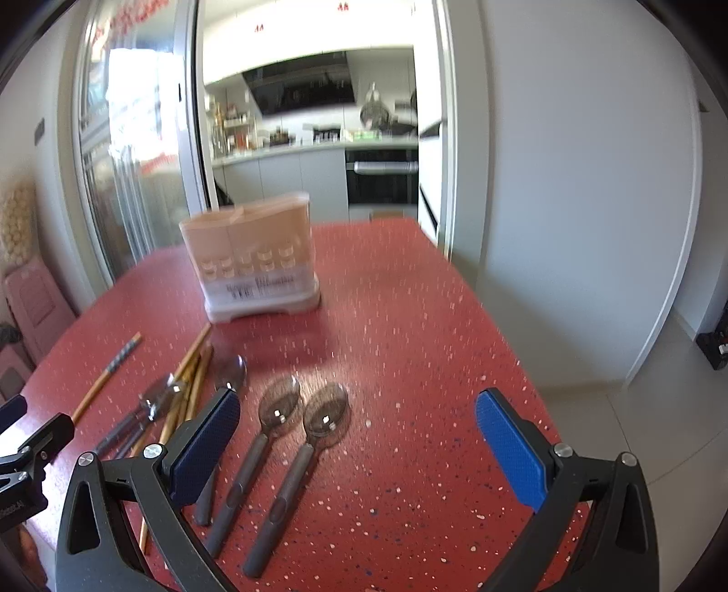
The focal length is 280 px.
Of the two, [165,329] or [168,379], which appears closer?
[168,379]

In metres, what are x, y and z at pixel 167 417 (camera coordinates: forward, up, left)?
(0.191, -0.093, 0.166)

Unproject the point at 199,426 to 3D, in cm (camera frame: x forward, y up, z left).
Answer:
(7.6, -3.8, 5.2)

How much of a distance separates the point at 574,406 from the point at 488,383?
904 mm

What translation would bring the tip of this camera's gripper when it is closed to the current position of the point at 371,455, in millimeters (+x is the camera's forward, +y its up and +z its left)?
(44, -61, -9)

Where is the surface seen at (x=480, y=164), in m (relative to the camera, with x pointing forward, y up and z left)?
(0.446, 0.281, -0.235)

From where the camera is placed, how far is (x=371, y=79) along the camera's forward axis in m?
1.78

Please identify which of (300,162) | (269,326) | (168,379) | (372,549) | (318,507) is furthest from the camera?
(300,162)

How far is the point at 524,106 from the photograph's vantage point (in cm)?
35.4

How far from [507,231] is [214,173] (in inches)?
91.12

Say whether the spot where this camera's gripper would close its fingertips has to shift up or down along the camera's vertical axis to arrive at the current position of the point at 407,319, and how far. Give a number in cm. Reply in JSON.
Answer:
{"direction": "up", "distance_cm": 2.7}

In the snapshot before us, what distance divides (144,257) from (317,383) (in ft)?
2.28

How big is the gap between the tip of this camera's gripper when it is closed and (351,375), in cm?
11.1

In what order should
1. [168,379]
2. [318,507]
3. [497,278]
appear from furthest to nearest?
[497,278] > [168,379] > [318,507]

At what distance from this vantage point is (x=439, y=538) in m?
0.12

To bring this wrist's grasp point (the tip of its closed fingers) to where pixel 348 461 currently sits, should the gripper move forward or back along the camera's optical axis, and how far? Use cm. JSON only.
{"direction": "forward", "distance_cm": 4.1}

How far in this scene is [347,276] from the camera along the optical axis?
0.40m

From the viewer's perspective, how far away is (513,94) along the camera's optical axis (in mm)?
347

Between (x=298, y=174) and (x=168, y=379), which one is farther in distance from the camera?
(x=298, y=174)

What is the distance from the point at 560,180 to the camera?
413 millimetres

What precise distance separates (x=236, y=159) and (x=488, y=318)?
2302 millimetres

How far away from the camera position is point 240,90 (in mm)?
1859

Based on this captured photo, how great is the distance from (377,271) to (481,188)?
28.8cm

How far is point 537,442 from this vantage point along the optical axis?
0.07 meters

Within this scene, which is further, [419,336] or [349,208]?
[349,208]

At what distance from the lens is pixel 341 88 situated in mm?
1813

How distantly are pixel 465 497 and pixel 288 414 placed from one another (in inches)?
5.63
